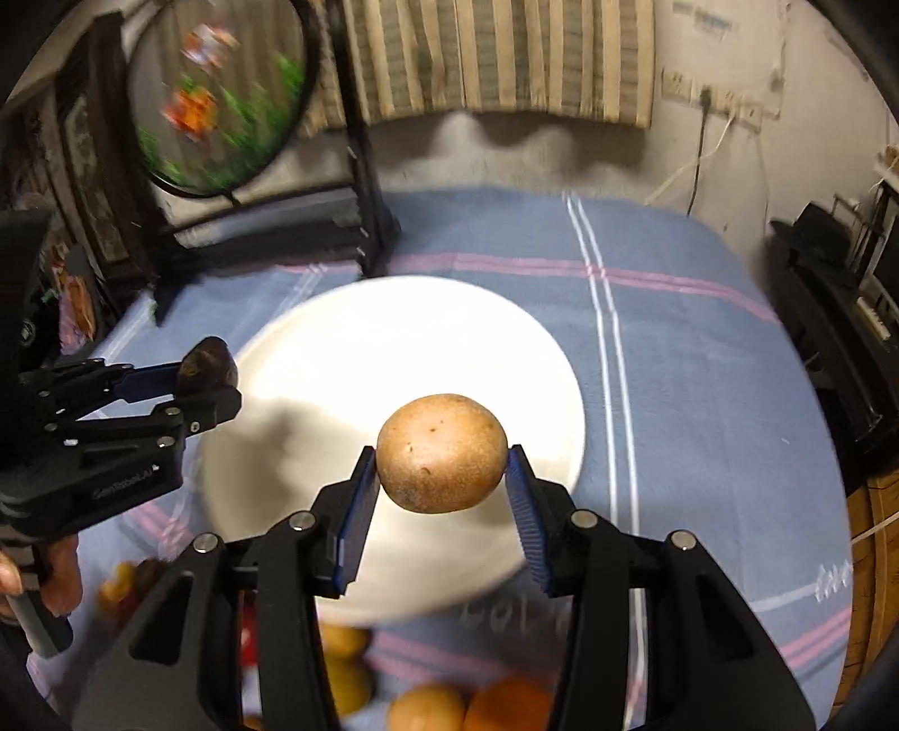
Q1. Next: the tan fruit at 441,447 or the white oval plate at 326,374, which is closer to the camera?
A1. tan fruit

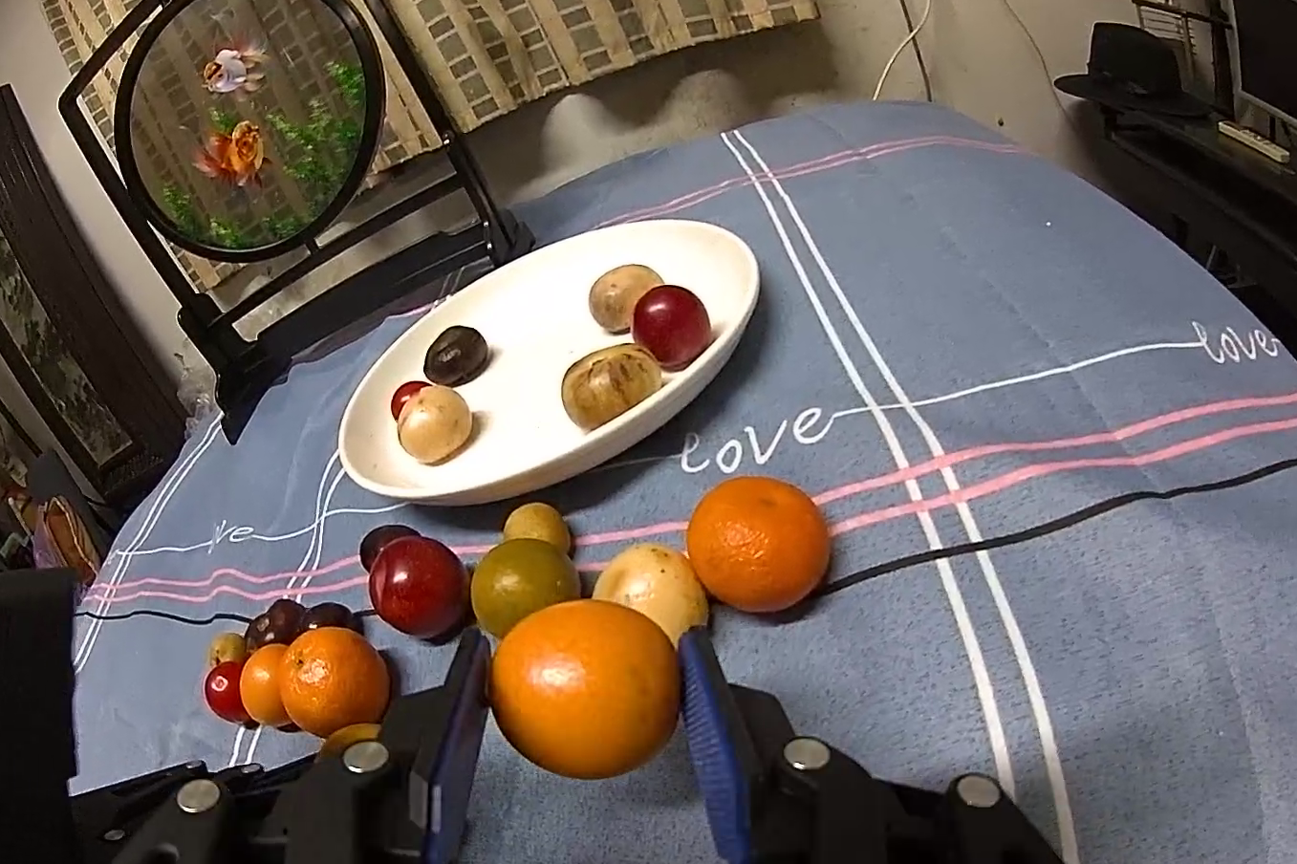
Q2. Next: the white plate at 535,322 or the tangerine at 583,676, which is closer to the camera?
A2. tangerine

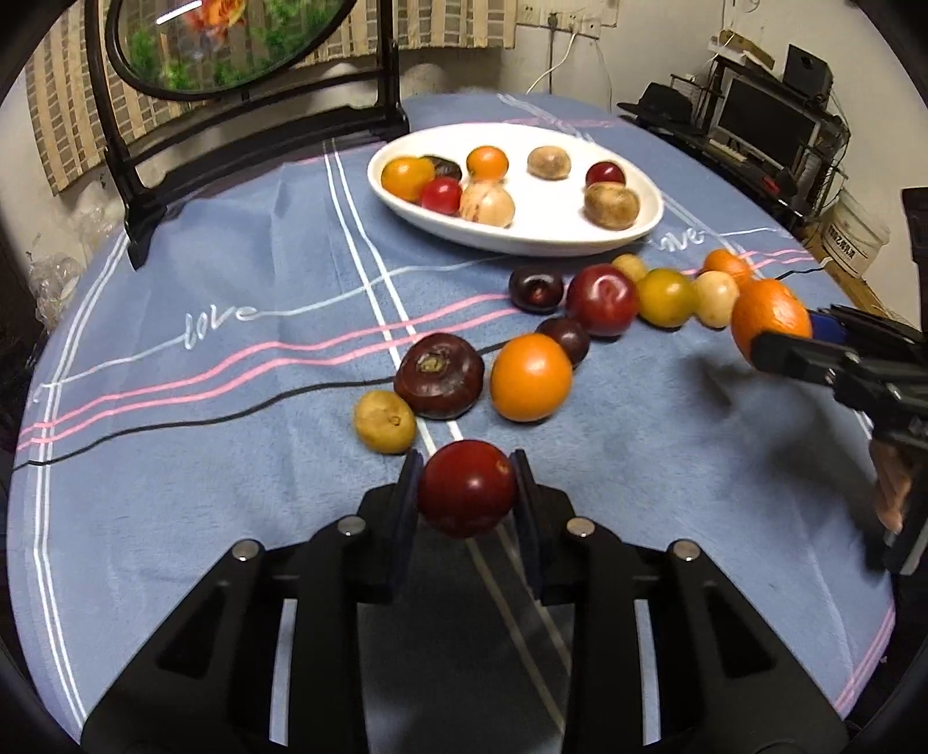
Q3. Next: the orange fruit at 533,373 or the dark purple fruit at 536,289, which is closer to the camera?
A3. orange fruit

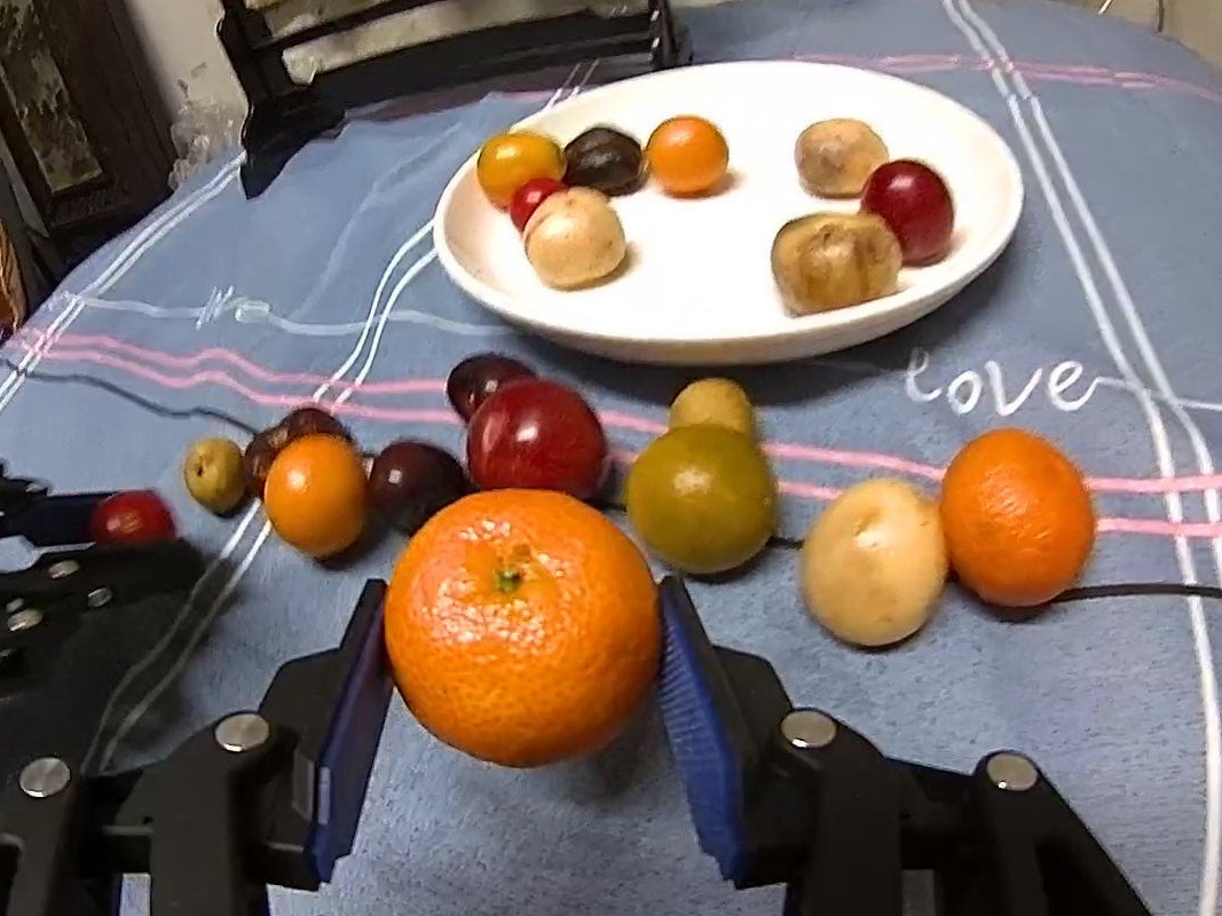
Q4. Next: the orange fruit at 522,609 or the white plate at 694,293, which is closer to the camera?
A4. orange fruit

